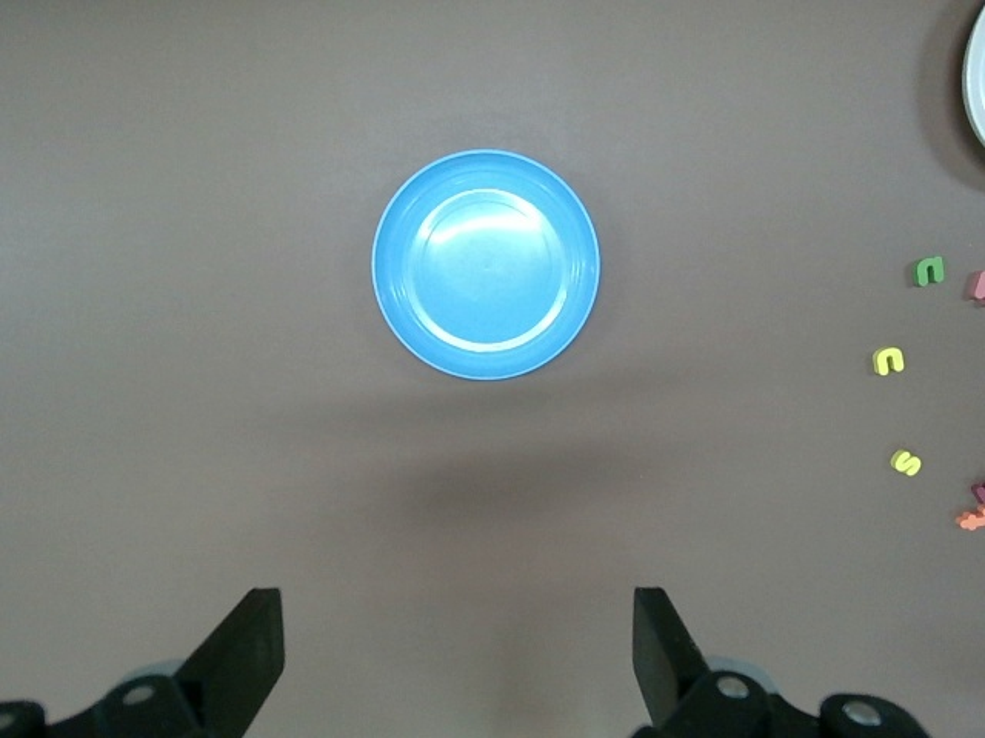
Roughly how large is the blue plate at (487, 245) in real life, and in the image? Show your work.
Physical size ≈ 19.6 cm
Edges: (486, 151), (486, 378)
Size in pixels = 378 - 151 = 227 px
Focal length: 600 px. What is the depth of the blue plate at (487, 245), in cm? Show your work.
Distance = focal length × physical size / size in pixels = 600 × 19.6 / 227 = 51.8 cm
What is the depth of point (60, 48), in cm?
50.5
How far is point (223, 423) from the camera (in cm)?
56.5
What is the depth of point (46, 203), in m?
0.53
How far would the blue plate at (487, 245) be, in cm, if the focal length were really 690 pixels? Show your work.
Distance = focal length × physical size / size in pixels = 690 × 19.6 / 227 = 59.6 cm
